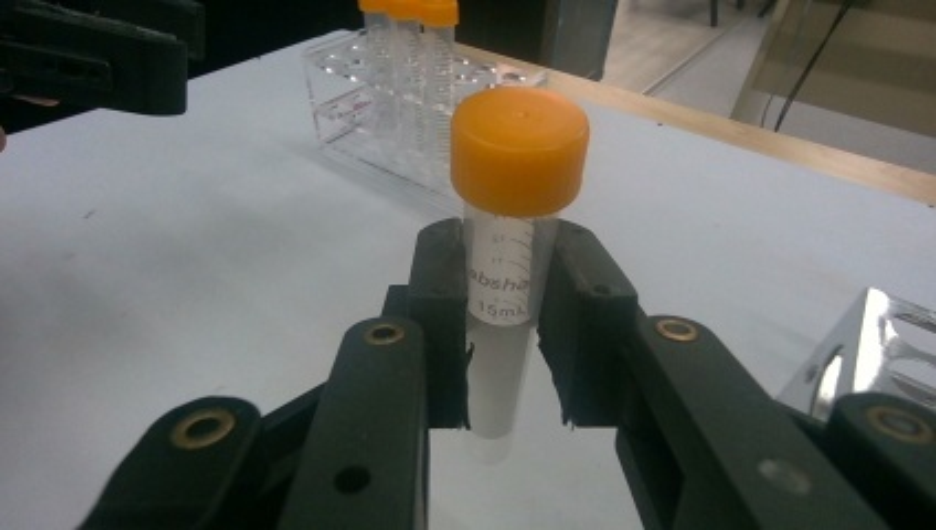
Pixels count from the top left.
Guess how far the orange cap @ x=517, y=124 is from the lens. 6 centimeters
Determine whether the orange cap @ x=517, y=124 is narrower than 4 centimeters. yes
